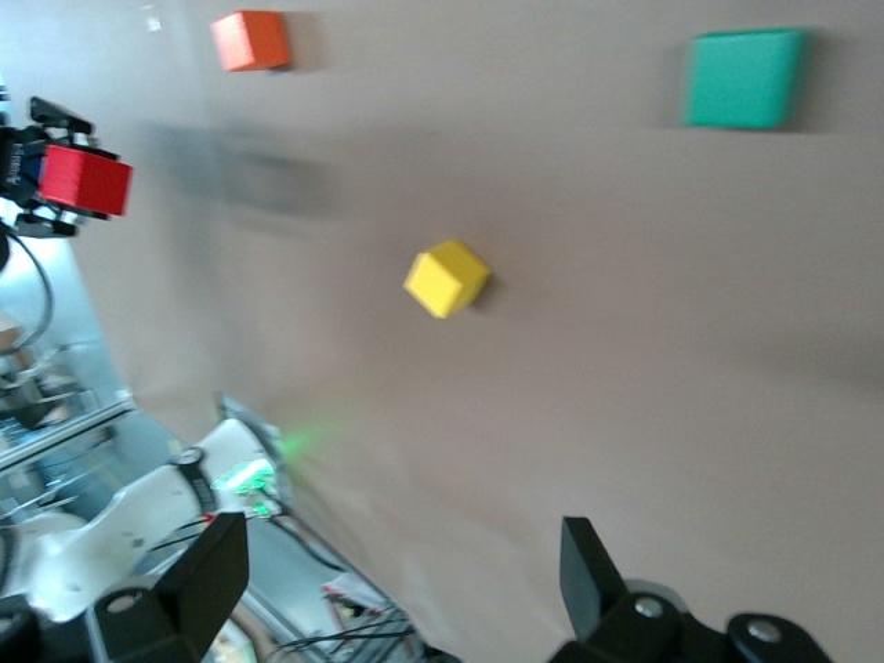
To grasp the red block at <78, 178>, the gripper must open about 5.4 cm.
The true width of the yellow cube at <446, 279> is 7.2 cm.
